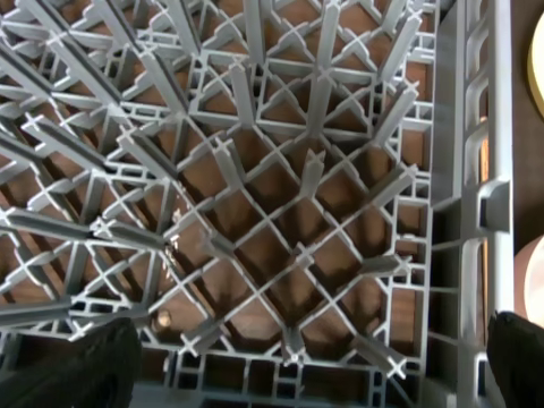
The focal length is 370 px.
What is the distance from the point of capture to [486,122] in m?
0.215

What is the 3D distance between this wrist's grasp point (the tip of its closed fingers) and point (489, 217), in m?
0.165

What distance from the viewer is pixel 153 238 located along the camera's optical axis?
0.878ft

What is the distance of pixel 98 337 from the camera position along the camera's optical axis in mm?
82

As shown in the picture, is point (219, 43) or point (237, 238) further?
point (219, 43)

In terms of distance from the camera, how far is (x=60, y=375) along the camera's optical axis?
0.068m

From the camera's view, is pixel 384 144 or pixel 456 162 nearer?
pixel 456 162

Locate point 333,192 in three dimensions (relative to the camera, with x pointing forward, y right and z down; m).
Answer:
(0.290, 0.050, -0.009)

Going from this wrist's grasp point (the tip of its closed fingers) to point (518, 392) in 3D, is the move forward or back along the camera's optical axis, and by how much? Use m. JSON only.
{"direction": "back", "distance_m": 0.017}

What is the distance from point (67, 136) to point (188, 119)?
86mm

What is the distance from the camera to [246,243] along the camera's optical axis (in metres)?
0.285

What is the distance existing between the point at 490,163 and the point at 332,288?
0.140 meters

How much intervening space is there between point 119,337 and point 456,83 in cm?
26.6

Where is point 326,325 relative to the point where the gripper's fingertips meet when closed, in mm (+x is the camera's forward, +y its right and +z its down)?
(176, 33, 57)

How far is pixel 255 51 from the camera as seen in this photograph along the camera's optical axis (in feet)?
0.939

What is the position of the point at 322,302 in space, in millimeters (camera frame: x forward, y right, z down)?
(271, 38, 73)

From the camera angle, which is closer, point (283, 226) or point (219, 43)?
point (283, 226)

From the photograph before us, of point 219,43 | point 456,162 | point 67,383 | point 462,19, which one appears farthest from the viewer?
point 219,43

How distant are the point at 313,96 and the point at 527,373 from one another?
0.192 m

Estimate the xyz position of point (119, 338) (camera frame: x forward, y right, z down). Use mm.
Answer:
(89, -35, 31)

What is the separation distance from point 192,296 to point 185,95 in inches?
6.14

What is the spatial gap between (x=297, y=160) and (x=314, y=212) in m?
0.044

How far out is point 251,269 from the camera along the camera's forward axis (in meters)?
0.281

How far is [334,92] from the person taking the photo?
0.300 meters

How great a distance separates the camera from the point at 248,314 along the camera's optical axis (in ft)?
0.902

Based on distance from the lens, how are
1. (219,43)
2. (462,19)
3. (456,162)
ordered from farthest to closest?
(219,43)
(462,19)
(456,162)

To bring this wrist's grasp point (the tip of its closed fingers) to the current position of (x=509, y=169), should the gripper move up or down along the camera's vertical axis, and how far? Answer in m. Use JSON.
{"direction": "up", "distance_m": 0.054}
